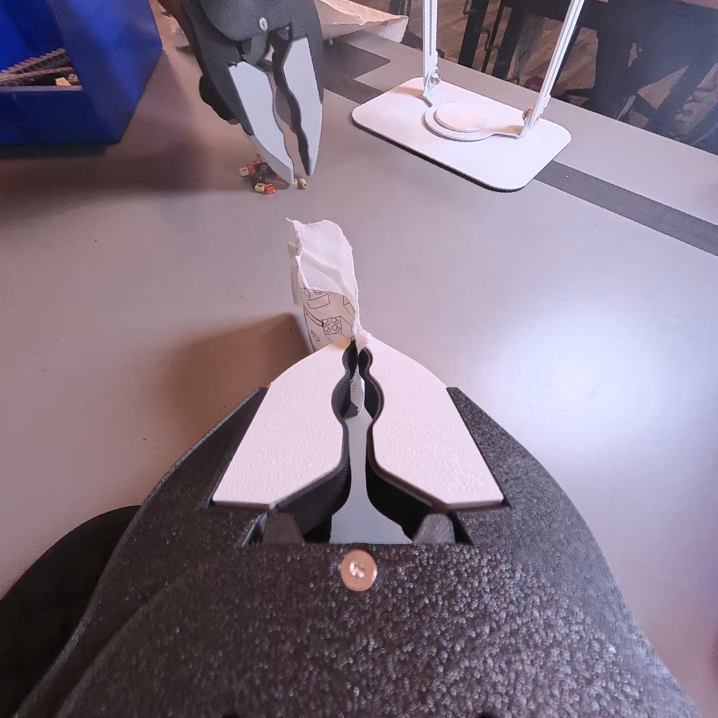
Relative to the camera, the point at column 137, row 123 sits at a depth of 34.7 cm.
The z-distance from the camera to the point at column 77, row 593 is 12.8 cm.
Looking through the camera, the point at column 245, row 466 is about 7.1 cm away.
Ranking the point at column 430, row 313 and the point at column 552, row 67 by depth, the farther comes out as the point at column 552, row 67.
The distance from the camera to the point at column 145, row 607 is 4.5 cm.
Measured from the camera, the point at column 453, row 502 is 6.4 cm away.
